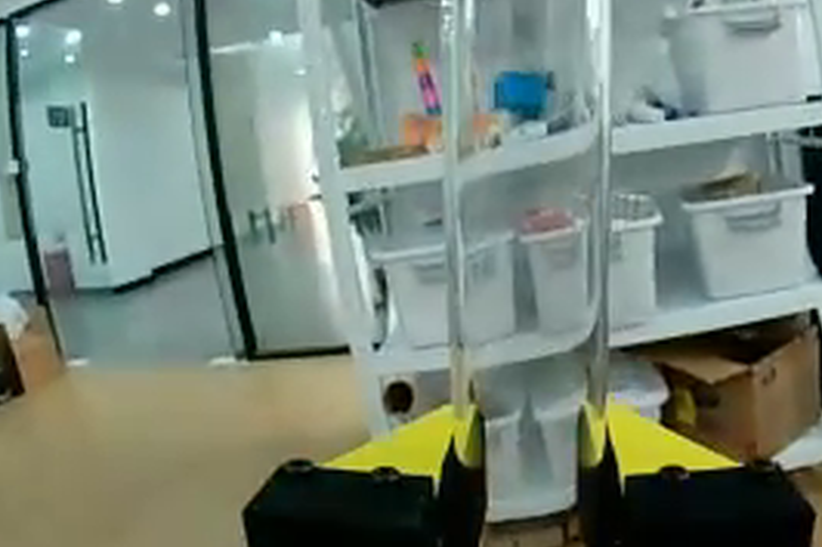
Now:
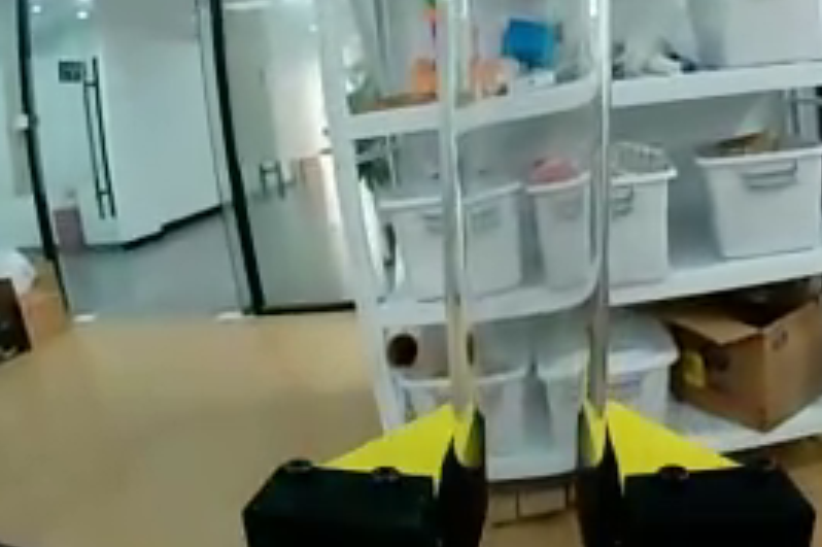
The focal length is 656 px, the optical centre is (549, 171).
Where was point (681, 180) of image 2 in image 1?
[667, 225]
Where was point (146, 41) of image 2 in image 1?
[134, 86]
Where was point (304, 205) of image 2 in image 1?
[294, 249]
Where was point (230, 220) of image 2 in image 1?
[220, 265]
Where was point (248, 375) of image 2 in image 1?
[243, 420]
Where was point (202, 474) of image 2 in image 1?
[201, 518]
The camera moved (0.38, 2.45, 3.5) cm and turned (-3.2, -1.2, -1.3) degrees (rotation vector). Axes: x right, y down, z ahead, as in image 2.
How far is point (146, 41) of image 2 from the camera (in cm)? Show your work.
Same point in image 1: (134, 86)
Lens distortion: too large to triangulate
Depth ≈ 335.7 cm
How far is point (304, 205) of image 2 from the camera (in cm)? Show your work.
Same point in image 1: (294, 249)
Lens distortion: too large to triangulate
Depth ≈ 331.7 cm
